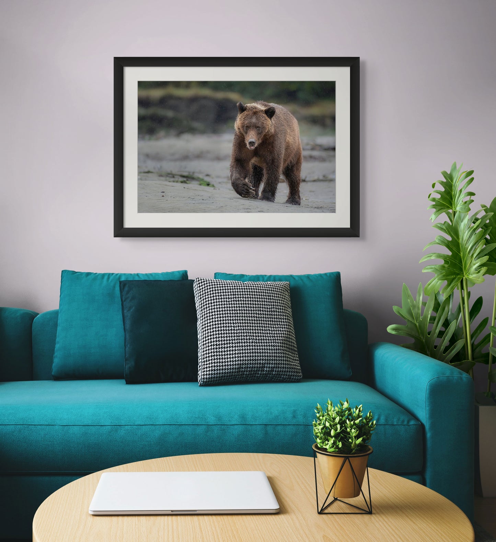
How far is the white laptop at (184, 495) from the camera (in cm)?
99.3
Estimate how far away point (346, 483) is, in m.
0.951
